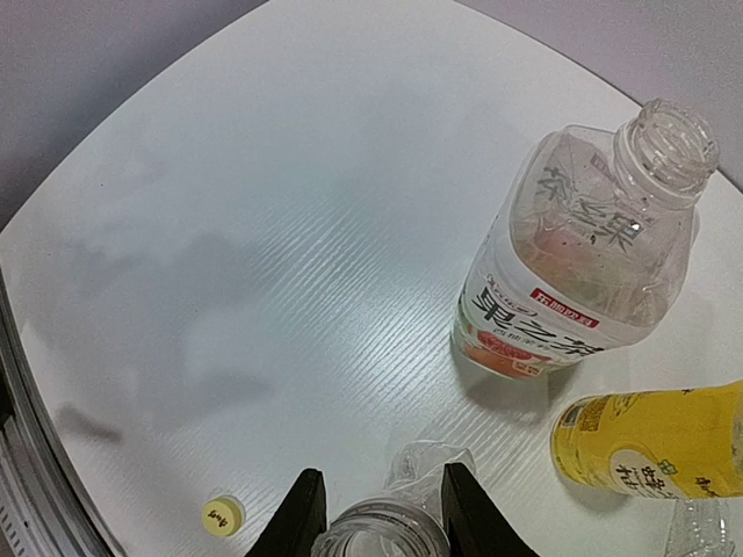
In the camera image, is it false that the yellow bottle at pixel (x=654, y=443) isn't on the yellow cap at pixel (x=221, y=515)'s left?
no
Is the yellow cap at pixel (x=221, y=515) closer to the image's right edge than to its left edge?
no
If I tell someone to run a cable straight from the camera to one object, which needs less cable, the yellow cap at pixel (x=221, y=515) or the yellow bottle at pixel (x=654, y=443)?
the yellow bottle
